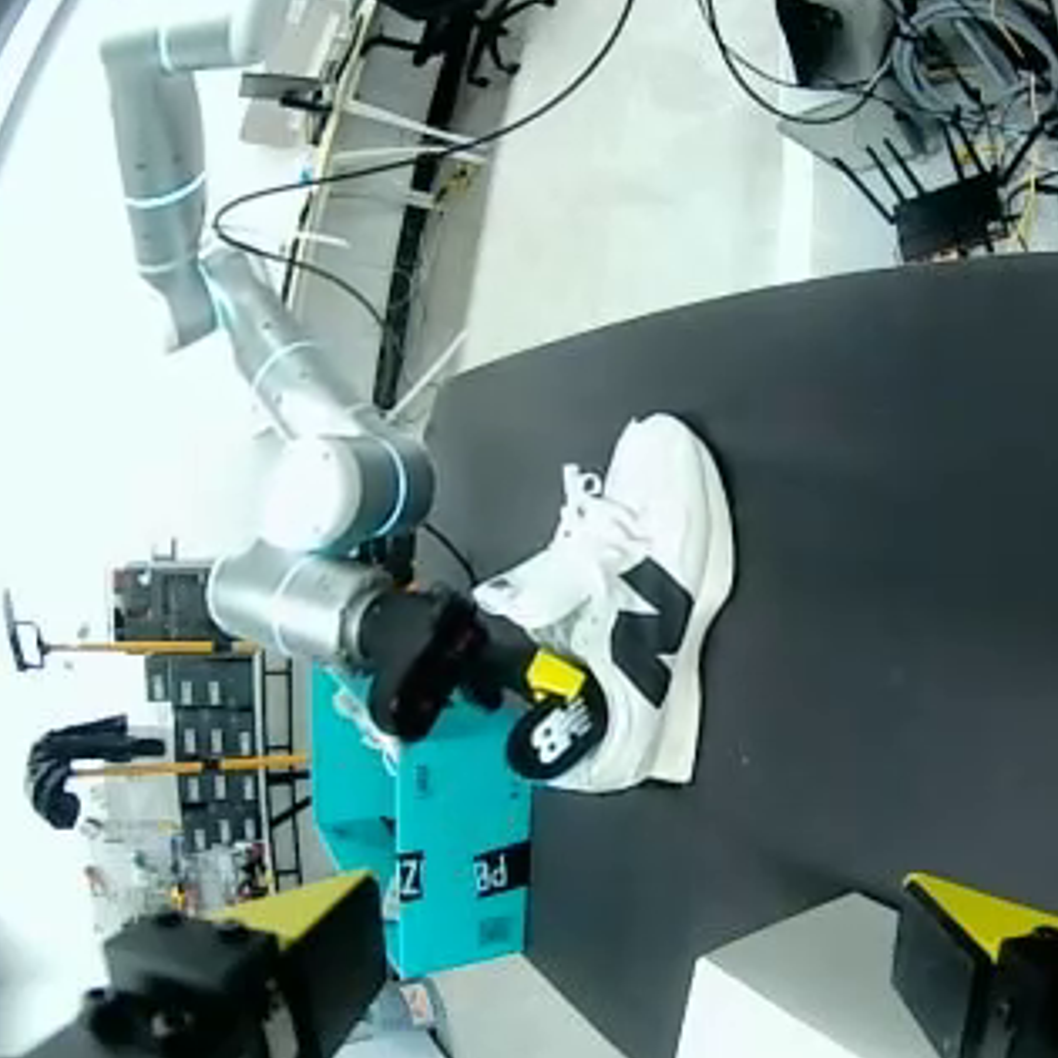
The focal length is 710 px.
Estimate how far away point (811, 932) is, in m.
0.37
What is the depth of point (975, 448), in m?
0.36
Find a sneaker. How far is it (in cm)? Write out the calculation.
Location: (633, 579)
Edge pixels: (509, 621), (732, 590)
Span in pixels = sqrt((732 - 509)^2 + (621 - 590)^2) = 225 px
Actual span: about 16.0 cm
Distance = focal length * actual span / span in pixels = 710 * 16.0 / 225 = 50.5 cm
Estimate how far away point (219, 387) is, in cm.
275.3
